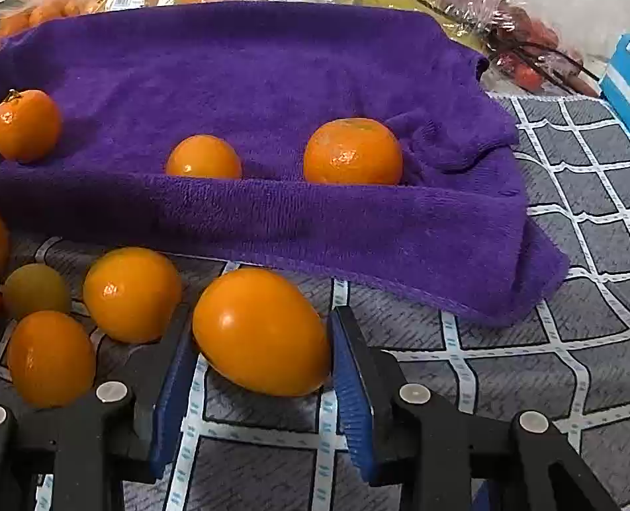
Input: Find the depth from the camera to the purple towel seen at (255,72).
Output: ~25.1 centimetres
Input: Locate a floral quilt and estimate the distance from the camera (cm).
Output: I can't answer that: there isn't a floral quilt in the photo.
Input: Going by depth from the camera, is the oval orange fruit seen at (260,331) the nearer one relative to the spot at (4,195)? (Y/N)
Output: Y
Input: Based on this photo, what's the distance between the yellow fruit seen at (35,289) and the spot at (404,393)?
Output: ~12.7 centimetres
